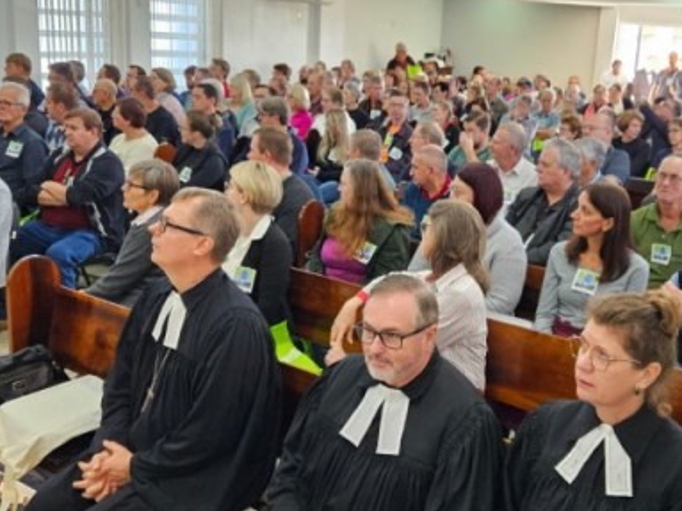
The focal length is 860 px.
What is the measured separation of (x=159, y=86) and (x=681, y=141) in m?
5.12

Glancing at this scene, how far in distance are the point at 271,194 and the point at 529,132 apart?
6.28 meters

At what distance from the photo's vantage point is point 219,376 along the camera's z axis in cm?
241

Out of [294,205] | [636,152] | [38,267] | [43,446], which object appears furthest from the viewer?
[636,152]

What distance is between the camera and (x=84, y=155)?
204 inches

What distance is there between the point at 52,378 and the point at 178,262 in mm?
1059

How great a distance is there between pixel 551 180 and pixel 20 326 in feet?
8.59

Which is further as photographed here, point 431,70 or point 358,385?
point 431,70

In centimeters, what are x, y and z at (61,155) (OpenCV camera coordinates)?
(-175, -63, 558)

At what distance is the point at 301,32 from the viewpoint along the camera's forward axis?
13.7 meters

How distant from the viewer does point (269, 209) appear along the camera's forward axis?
12.0ft

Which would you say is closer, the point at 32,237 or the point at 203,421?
the point at 203,421

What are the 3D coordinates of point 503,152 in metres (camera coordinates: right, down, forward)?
(1.06, -0.67, 5.51)

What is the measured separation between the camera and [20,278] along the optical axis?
337cm

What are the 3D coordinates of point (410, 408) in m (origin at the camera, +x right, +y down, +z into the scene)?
(0.18, 0.39, 2.15)

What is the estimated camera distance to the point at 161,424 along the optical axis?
8.36 feet

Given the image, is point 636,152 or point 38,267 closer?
point 38,267

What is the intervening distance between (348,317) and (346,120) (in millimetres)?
4733

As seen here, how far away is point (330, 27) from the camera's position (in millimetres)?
14189

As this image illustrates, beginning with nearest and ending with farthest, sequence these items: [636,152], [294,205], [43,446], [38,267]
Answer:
[43,446] < [38,267] < [294,205] < [636,152]

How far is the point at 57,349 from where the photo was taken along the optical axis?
3465mm

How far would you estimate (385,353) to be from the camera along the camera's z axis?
2112 mm

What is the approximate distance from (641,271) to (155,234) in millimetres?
1912
